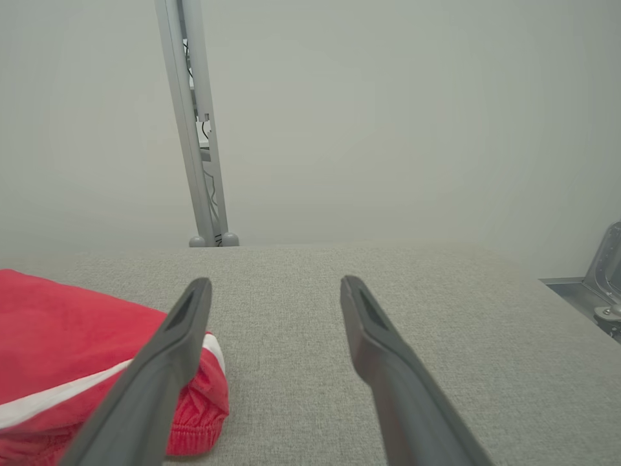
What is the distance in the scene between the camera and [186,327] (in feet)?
0.257

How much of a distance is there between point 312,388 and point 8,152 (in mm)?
784

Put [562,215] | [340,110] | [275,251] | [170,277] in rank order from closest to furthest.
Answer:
[170,277]
[275,251]
[340,110]
[562,215]

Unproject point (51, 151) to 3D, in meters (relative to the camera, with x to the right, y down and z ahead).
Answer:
(-0.532, -0.172, 0.608)

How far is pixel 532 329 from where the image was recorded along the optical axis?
0.943 ft

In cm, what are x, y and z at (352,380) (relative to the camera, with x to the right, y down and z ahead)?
(3.0, 10.4, 22.2)

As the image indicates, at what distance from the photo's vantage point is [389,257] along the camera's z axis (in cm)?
39.8

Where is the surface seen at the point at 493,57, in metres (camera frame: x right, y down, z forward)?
(0.333, -0.319, 0.645)

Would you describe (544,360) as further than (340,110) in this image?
No

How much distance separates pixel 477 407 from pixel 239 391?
0.156 m

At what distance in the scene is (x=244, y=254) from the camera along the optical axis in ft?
1.286

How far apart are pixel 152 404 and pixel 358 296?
0.193 feet

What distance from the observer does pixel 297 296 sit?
0.310 meters

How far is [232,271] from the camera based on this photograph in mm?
351

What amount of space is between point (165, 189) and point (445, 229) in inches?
25.37

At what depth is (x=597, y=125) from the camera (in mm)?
717

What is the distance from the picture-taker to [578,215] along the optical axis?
806 millimetres

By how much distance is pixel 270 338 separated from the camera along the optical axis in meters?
0.253

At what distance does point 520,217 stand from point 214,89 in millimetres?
729

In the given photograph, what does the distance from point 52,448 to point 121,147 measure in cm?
61.7

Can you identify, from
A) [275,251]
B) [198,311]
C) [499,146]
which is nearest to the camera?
[198,311]

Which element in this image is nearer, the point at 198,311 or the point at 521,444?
the point at 198,311
